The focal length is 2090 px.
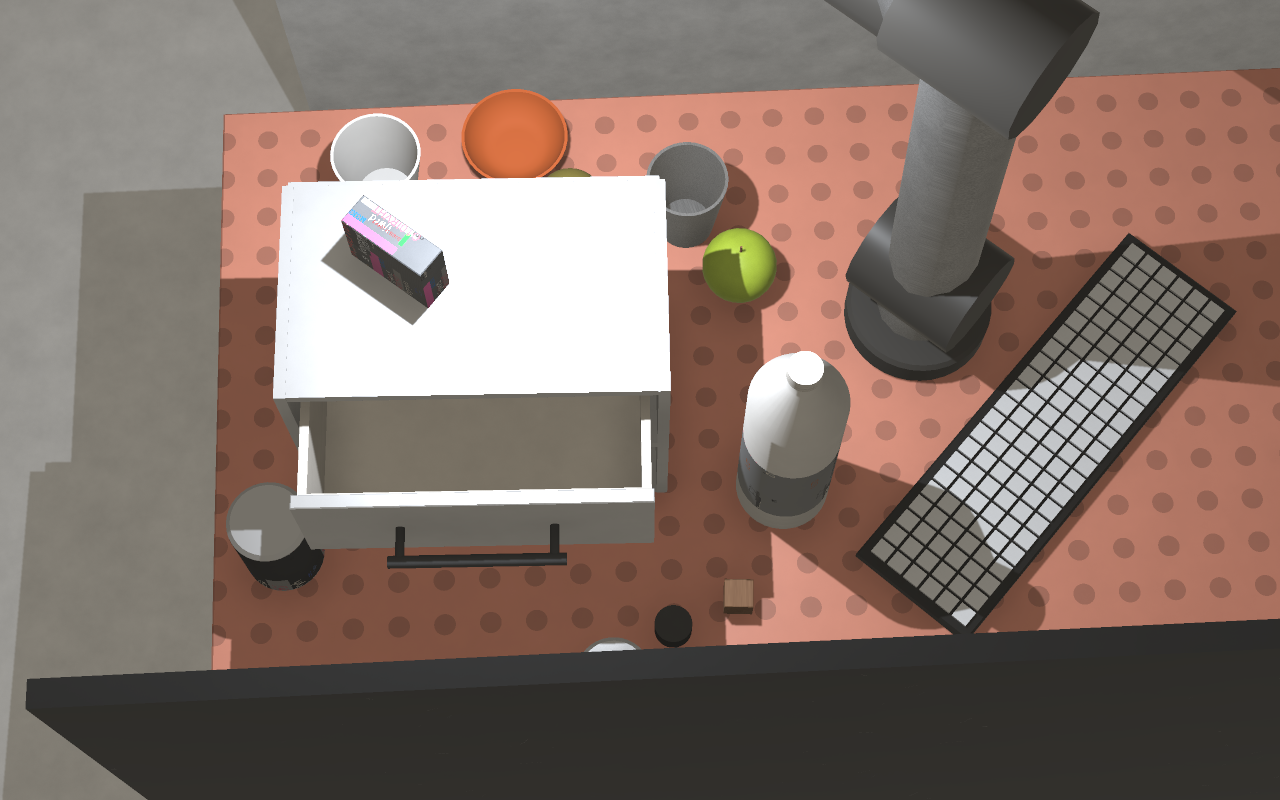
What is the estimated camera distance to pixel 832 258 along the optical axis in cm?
208.0

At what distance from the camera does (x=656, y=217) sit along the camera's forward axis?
179.1 centimetres

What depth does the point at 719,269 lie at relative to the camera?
2.012 metres

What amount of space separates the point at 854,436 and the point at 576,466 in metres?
0.311

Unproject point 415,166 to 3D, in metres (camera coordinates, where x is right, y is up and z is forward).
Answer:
(-0.216, 0.225, 2.015)

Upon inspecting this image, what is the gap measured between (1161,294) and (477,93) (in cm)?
112.2

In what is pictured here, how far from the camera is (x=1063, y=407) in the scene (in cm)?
200.7

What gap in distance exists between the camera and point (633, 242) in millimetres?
1783

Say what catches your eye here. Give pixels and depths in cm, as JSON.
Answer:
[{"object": "bowl", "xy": [514, 135], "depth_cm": 212.3}, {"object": "cap", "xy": [673, 626], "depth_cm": 192.8}]

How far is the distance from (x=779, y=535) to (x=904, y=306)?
24.8 centimetres

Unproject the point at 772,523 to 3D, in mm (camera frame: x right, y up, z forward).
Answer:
(125, -116, 1971)

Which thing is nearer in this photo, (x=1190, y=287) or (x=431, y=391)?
(x=431, y=391)

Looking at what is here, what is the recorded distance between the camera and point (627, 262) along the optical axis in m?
1.777

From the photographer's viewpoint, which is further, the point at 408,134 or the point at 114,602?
the point at 114,602

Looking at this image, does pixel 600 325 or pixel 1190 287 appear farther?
pixel 1190 287

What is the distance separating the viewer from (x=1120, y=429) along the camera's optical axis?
1.999 meters

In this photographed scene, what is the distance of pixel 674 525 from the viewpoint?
198.5 cm

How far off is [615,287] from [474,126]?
0.413m
